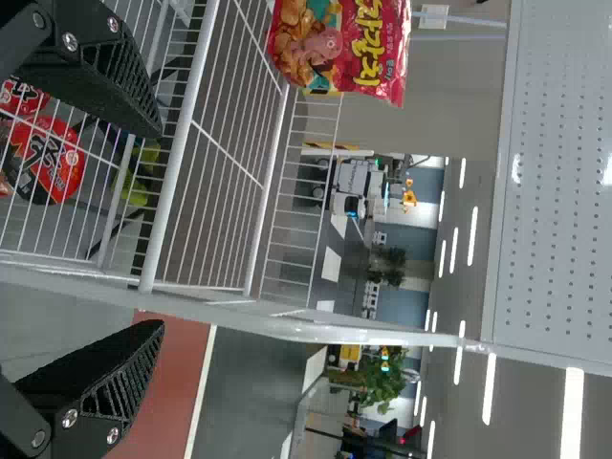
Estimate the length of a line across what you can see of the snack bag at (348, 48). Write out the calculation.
Physical size ≈ 21.8 cm
Edges: (266, 41), (407, 53)
Apparent size = sqrt((407 - 266)^2 + (53 - 41)^2) = 142 px
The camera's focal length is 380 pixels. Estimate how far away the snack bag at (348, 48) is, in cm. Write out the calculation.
Distance = focal length * physical size / apparent size = 380 * 21.8 / 142 = 58.3 cm
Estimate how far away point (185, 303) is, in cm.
32.2
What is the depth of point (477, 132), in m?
1.960
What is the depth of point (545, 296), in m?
0.504
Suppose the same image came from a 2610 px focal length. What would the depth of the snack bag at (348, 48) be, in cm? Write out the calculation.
Distance = focal length * physical size / apparent size = 2610 * 21.8 / 142 = 400.7 cm
